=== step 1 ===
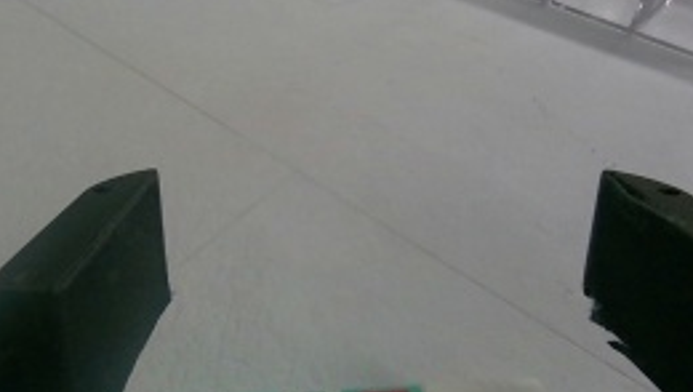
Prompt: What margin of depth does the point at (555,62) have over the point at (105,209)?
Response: 16.0 cm

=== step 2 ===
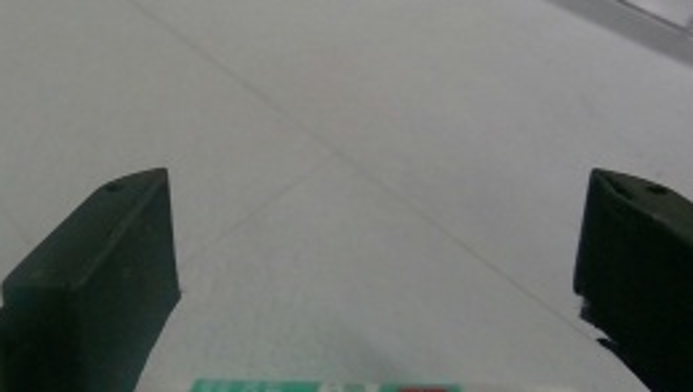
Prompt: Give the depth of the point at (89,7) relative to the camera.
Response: 24.5 cm

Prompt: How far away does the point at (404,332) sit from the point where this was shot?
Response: 15.7 cm

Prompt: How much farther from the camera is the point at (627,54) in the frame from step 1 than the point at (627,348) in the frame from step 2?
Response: 15.6 cm

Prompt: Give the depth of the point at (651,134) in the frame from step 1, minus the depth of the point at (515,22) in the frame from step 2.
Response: -3.5 cm

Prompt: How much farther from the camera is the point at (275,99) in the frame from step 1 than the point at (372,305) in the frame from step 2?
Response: 6.2 cm

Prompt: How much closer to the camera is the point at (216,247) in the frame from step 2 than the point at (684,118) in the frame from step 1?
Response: 4.8 cm

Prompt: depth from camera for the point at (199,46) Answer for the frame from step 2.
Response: 22.9 cm

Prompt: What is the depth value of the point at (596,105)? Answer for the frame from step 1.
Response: 22.4 cm

